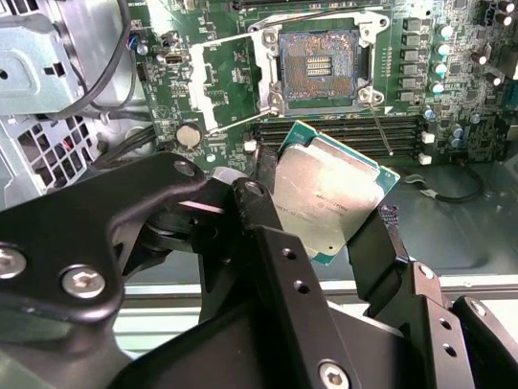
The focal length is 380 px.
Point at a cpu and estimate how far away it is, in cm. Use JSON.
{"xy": [329, 193], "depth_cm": 14.3}
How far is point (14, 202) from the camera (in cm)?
27.6
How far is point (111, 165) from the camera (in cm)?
35.6
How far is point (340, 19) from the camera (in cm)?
27.2
